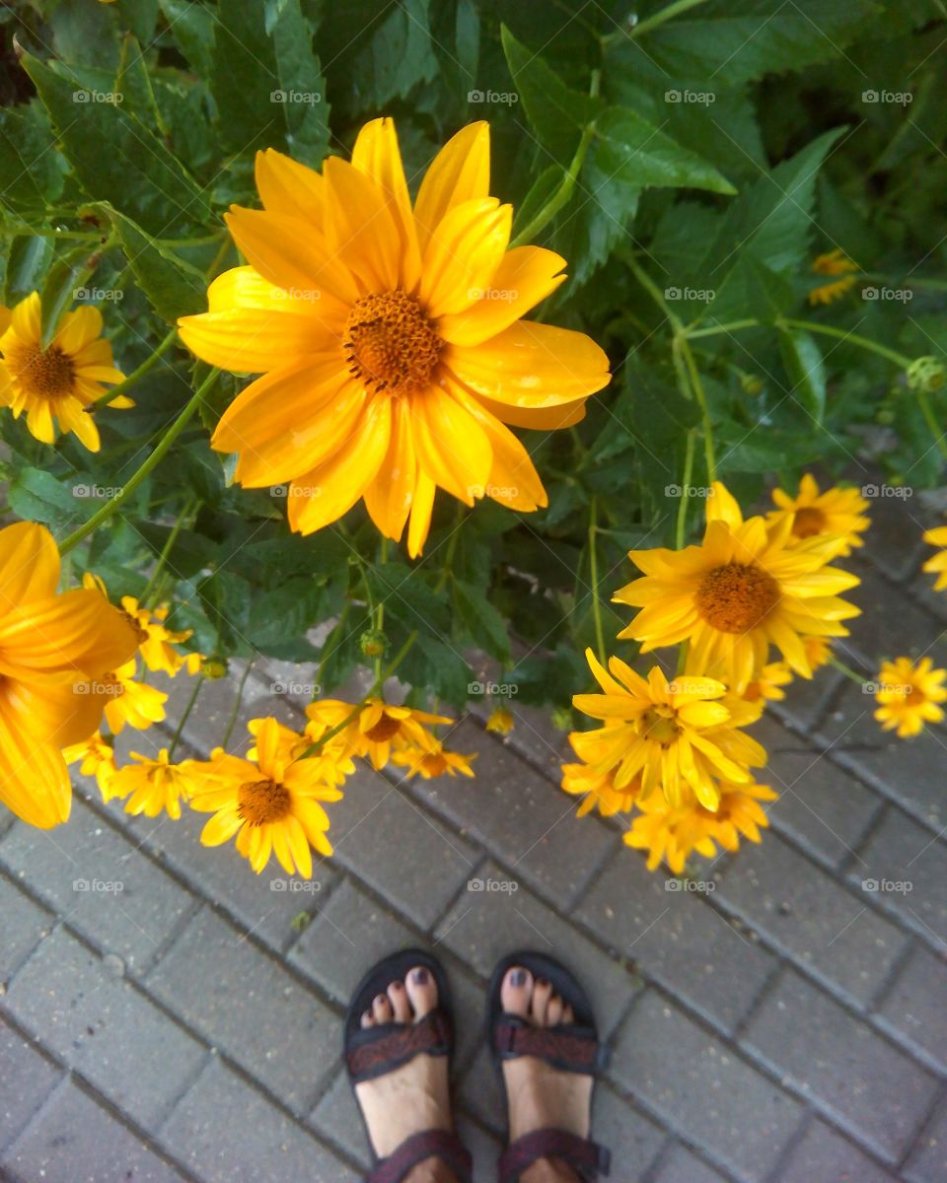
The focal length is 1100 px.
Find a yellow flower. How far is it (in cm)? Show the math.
Pixel: (390, 338)
Opposite edges: (322, 168), (464, 502)
Apparent size = √((464 - 322)² + (502 - 168)²) = 363 px
True size ≈ 7.1 cm
Depth = focal length × true size / apparent size = 1100 × 7.1 / 363 = 21.5 cm
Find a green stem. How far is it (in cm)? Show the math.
Pixel: (144, 468)
Opposite edges: (61, 554), (218, 372)
Apparent size = √((218 - 61)² + (554 - 372)²) = 240 px
True size ≈ 5.0 cm
Depth = focal length × true size / apparent size = 1100 × 5.0 / 240 = 22.9 cm
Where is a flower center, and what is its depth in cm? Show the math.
Pixel: (391, 343)
Opposite edges: (366, 296), (415, 392)
Apparent size = √((415 - 366)² + (392 - 296)²) = 108 px
True size ≈ 2.2 cm
Depth = focal length × true size / apparent size = 1100 × 2.2 / 108 = 22.4 cm
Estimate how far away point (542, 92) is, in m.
0.23
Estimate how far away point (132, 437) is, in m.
0.32
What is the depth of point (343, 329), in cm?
22.5
